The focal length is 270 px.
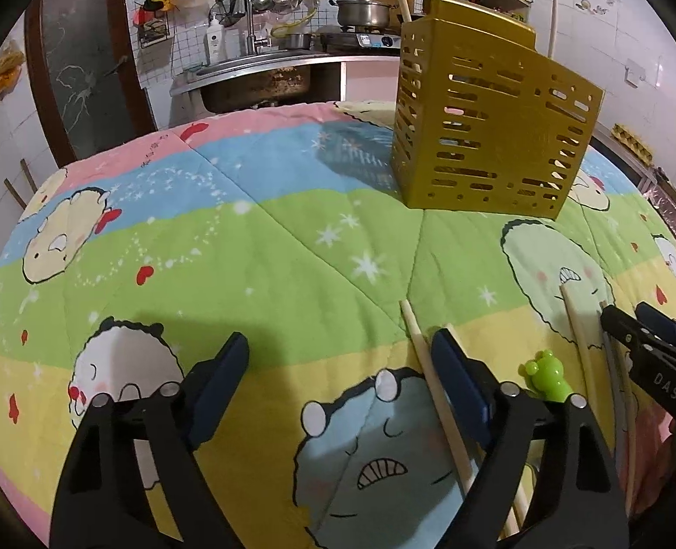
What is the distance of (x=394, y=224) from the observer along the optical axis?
0.168 meters

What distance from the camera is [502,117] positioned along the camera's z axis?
12.5cm

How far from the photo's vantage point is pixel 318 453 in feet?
0.299

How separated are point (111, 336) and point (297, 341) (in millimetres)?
115

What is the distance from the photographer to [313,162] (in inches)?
8.25

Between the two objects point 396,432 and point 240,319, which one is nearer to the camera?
point 396,432

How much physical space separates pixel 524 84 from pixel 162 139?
1.266 feet

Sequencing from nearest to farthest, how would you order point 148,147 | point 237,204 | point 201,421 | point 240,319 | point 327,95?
1. point 201,421
2. point 240,319
3. point 237,204
4. point 148,147
5. point 327,95

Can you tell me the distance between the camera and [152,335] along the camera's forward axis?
0.390ft

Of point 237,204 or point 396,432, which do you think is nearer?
point 396,432

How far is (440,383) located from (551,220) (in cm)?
18.8

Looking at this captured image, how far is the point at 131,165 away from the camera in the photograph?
23.3cm

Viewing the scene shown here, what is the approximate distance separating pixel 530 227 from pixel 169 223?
0.898 ft

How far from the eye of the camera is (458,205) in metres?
0.179

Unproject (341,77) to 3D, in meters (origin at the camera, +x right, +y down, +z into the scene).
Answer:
(0.014, -0.739, 0.819)

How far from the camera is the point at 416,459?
0.088 meters

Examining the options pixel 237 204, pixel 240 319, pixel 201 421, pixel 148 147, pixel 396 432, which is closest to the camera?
pixel 201 421

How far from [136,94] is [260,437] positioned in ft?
5.087

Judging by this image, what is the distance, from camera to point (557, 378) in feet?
0.312

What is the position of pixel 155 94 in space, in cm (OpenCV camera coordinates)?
(-91.9, -89.1, 88.9)

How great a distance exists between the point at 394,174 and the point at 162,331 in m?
0.200

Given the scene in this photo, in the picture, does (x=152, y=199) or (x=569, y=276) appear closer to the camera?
(x=569, y=276)

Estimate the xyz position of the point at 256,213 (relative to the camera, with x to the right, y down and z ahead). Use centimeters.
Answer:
(-5.5, -4.1, 17.3)
